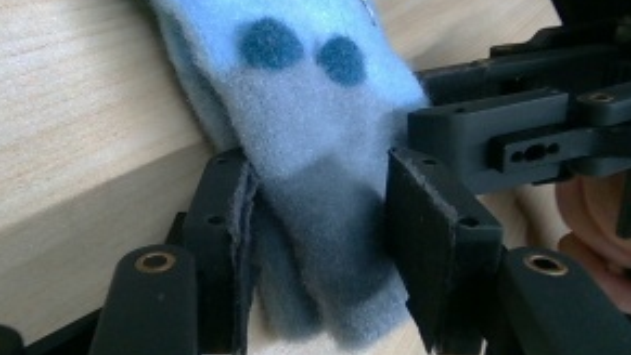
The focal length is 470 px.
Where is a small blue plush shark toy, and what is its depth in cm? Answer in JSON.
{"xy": [304, 89], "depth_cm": 8.9}
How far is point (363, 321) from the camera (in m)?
0.09
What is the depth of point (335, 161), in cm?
9.2
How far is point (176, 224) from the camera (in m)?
0.10
